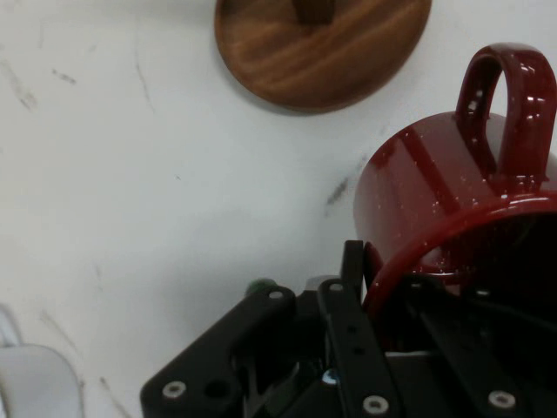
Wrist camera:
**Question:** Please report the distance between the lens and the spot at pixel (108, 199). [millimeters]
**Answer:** 380 mm

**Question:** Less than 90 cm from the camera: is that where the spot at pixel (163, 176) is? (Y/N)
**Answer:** Y

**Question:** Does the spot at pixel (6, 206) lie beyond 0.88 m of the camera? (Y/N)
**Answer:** N

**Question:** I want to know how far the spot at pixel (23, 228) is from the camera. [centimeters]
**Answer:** 39.1 cm

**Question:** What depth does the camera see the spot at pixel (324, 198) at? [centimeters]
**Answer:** 34.8 cm

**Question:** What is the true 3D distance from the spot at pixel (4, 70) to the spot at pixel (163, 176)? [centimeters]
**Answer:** 16.9 cm

